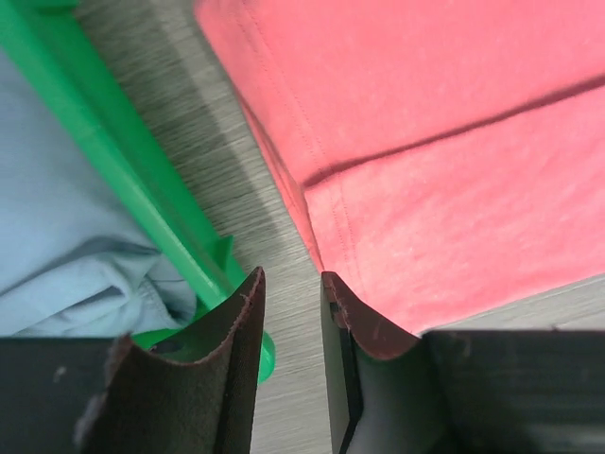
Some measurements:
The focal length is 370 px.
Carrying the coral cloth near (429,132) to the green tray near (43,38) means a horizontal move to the left in the frame.
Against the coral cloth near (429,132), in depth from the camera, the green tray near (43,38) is closer.
